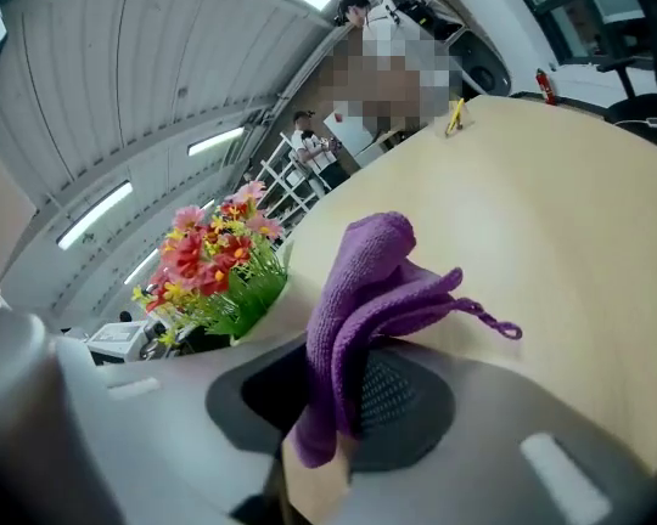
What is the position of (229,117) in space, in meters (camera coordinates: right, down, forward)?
(-1.808, -2.523, 2.467)

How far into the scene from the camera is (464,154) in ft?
0.862

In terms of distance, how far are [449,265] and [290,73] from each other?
4.672 meters

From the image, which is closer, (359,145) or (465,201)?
(465,201)

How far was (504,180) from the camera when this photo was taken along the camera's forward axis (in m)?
0.158

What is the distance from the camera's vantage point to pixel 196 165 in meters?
3.338

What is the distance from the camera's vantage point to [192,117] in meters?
1.971

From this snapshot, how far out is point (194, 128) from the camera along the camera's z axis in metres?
2.028

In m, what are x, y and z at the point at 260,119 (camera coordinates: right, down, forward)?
(-1.573, -3.179, 3.318)

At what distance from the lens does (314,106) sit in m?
3.060

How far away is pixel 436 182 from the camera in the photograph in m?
0.280

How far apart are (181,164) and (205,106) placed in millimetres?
1395

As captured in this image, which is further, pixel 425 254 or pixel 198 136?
pixel 198 136

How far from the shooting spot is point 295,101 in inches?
122.06

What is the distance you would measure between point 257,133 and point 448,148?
4829mm

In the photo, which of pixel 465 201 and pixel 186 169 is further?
pixel 186 169

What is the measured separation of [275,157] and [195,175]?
2049 millimetres

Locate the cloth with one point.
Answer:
(359,287)
